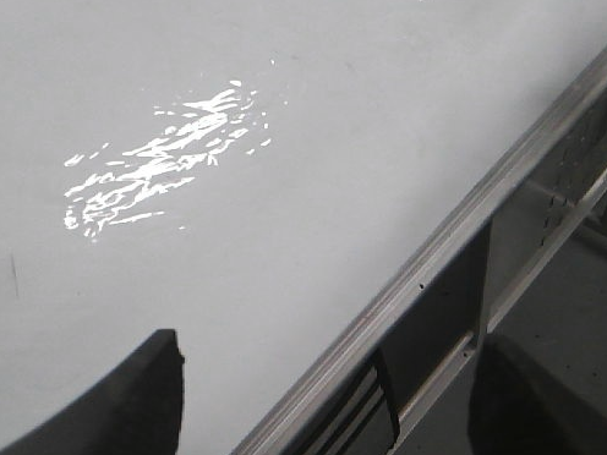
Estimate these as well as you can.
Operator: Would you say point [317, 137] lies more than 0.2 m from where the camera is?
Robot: yes
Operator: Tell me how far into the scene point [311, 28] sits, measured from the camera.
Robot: Roughly 0.29 m.
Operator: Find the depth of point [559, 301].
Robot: Estimated at 1.15 m.
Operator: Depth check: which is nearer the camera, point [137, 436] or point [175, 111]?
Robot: Point [137, 436] is nearer the lens.
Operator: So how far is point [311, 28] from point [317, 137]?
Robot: I get 0.05 m.
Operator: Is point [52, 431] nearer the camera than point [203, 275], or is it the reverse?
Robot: Point [52, 431] is closer.
